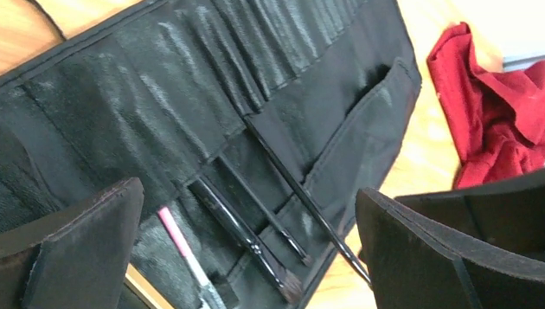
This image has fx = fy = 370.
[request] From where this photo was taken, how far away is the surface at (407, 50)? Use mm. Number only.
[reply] 402
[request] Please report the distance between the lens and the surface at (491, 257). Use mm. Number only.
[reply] 82
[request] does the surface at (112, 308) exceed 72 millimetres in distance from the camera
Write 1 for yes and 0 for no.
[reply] 1
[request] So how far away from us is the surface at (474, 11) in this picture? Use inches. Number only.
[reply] 21
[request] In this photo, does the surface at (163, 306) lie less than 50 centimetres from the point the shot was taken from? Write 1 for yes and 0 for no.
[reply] 1
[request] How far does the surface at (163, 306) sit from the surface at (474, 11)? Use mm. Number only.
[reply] 554
